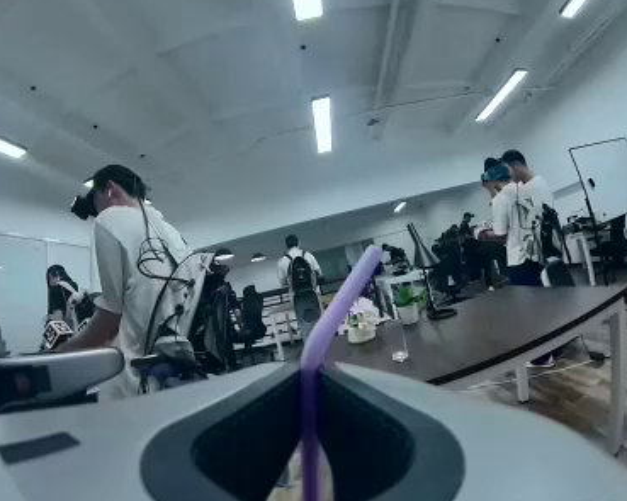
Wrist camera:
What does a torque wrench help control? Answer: How tightly a bolt is turned
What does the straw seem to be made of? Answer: It looks like it is made of plastic.
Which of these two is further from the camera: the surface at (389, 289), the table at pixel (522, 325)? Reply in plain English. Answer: The surface at (389, 289) is deeper.
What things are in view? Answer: People, headsets, backpacks, tables, a purple straw, flowers, ceiling lights
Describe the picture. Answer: A gripper holds a bent purple straw in a bright workspace where several people stand, some wearing headsets and gear on their backs.
